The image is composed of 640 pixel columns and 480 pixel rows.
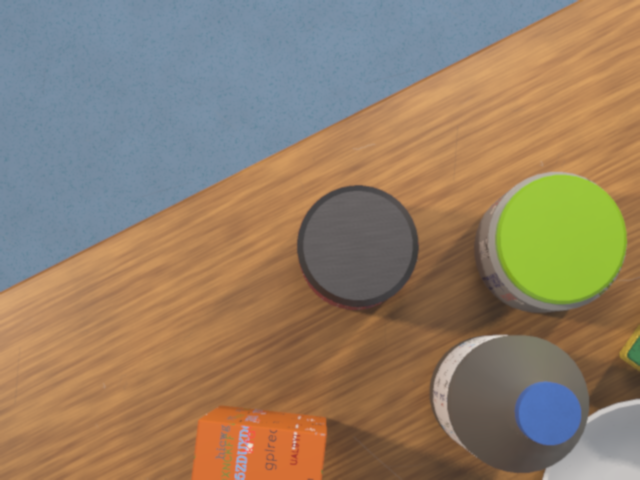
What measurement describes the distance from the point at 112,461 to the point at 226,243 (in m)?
0.164

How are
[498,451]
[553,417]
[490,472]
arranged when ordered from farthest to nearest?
[490,472] → [498,451] → [553,417]

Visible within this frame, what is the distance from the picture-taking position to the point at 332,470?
1.072m

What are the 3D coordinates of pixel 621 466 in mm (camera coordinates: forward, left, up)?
(1068, -200, -150)

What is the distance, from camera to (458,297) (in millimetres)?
1079

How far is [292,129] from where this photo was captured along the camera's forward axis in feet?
6.354

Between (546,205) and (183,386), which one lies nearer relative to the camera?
(546,205)

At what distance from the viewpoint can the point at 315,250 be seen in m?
0.971

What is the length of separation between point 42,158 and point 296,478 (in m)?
1.127

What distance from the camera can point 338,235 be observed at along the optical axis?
971mm

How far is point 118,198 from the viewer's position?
193.2 cm

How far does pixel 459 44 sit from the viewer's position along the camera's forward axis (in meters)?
1.943

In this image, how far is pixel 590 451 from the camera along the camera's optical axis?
1.061m

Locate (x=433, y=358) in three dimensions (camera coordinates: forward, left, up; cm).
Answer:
(107.6, -7.6, -7.9)

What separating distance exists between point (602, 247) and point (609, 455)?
0.175 metres

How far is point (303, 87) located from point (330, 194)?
97.8cm

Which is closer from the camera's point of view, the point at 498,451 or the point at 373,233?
the point at 498,451
